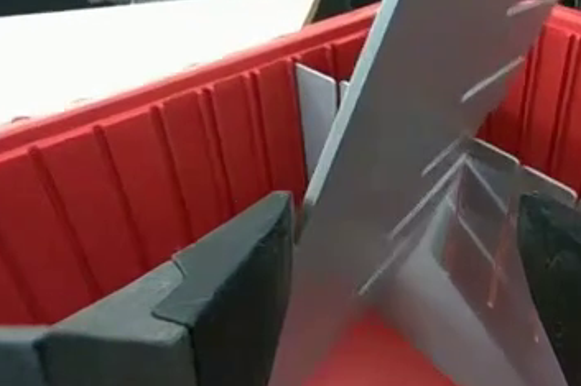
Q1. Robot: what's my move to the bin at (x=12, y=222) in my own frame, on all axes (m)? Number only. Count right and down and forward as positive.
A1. [-0.193, 0.088, 0.146]

